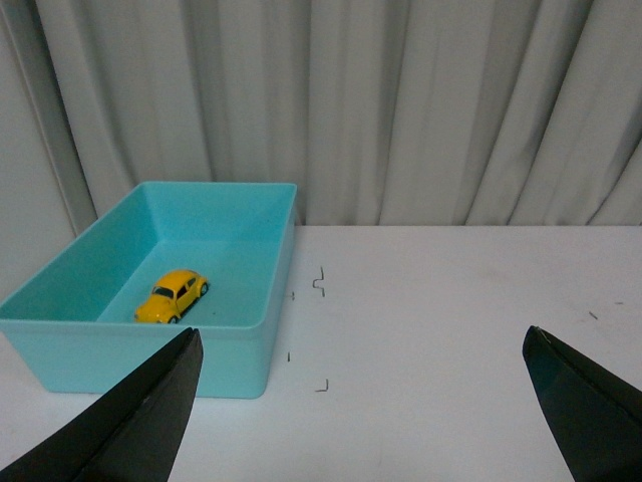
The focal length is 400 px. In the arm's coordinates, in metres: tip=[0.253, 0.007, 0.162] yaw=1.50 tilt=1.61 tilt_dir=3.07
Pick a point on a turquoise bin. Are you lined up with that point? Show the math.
Turquoise bin: at (252, 346)
Where the gripper would land, going straight down: below the picture
Offset right in the picture ≈ -0.063 m
Offset up in the picture ≈ 0.177 m
Picture right, in the arm's axes = (cos(yaw), sin(yaw)) = (cos(1.50), sin(1.50)) = (0.071, 0.997)
Picture up, in the arm's axes = (-sin(yaw), cos(yaw)) = (-0.997, 0.071)
Move = offset right * picture right + offset up * picture up = -0.063 * (0.071, 0.997) + 0.177 * (-0.997, 0.071) = (-0.181, -0.050) m
Target = tip + move = (0.253, 0.007) + (-0.181, -0.050) = (0.072, -0.043) m
Distance to move = sqrt((-0.181)^2 + (-0.050)^2) = 0.188 m
Lined up (within 0.02 m)? 0.188 >= 0.02, so no
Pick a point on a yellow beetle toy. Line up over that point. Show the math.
Yellow beetle toy: at (172, 295)
Where the gripper would land, going straight down: below the picture
Offset right in the picture ≈ -0.171 m
Offset up in the picture ≈ 0.289 m
Picture right, in the arm's axes = (cos(yaw), sin(yaw)) = (cos(1.50), sin(1.50)) = (0.071, 0.997)
Picture up, in the arm's axes = (-sin(yaw), cos(yaw)) = (-0.997, 0.071)
Move = offset right * picture right + offset up * picture up = -0.171 * (0.071, 0.997) + 0.289 * (-0.997, 0.071) = (-0.300, -0.150) m
Target = tip + move = (0.253, 0.007) + (-0.300, -0.150) = (-0.047, -0.143) m
Distance to move = sqrt((-0.300)^2 + (-0.150)^2) = 0.335 m
Lined up before moving (within 0.02 m)? 0.335 >= 0.02, so no
